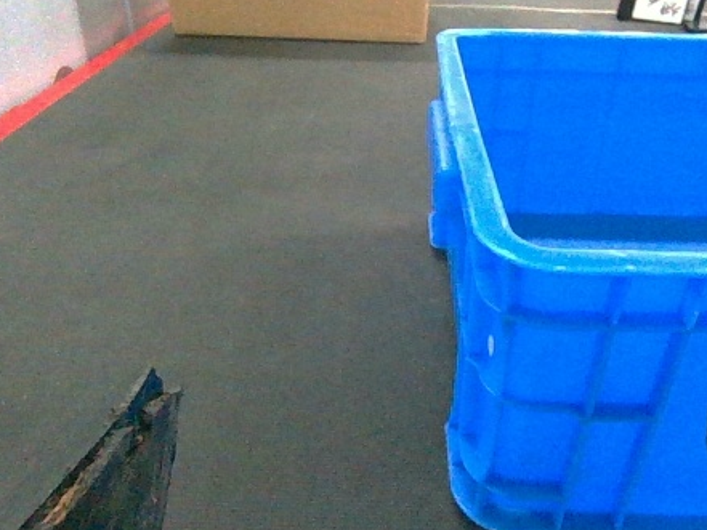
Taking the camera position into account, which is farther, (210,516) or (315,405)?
(315,405)

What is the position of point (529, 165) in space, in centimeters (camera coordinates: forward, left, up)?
(53.5, -14.8, 8.3)

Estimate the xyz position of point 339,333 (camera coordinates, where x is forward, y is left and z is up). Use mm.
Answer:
(454, 10, -48)

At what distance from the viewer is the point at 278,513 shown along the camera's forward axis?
335 mm

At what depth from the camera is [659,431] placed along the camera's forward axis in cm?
27.0

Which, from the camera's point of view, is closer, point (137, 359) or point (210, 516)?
point (210, 516)

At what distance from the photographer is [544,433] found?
0.279 meters

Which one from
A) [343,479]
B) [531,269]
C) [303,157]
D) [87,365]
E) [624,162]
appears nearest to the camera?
[531,269]

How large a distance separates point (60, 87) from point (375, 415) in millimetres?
759

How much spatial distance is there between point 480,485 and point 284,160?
1.559 ft

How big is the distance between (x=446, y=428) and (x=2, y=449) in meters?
0.250

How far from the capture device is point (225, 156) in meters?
0.723

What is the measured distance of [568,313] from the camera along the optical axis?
238 mm

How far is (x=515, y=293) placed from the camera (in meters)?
0.236

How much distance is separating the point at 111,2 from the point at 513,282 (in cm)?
106.0

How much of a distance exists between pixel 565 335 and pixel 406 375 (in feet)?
0.603

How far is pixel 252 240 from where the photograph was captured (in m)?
0.563

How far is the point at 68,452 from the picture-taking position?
8.0 centimetres

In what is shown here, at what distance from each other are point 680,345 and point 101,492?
0.223m

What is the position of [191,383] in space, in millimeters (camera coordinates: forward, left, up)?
(415, 101, -74)

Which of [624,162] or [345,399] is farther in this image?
[624,162]

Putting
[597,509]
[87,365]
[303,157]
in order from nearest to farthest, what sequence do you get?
1. [597,509]
2. [87,365]
3. [303,157]

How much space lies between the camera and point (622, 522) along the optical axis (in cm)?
30.2
